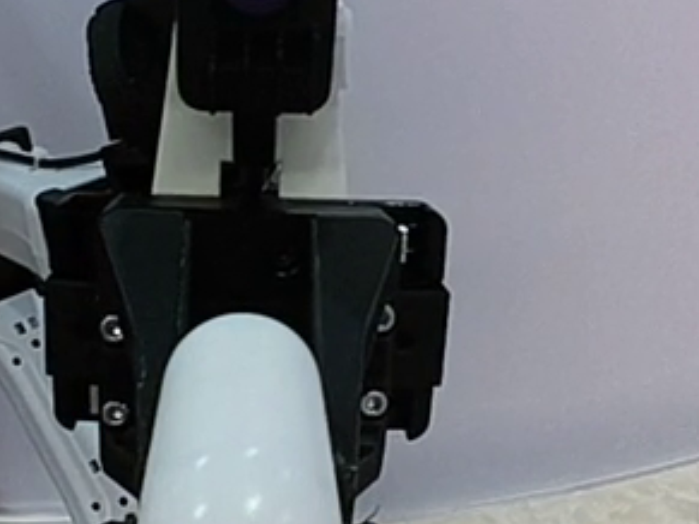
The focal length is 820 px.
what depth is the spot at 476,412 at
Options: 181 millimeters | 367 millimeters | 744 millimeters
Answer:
744 millimeters
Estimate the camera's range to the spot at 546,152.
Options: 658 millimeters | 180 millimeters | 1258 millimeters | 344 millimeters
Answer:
658 millimeters
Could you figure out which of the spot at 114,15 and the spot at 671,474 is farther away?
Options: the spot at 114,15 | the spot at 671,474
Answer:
the spot at 671,474
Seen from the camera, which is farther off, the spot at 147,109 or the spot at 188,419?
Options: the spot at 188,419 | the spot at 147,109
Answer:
the spot at 147,109
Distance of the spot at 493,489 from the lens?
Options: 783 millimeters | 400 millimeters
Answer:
783 millimeters
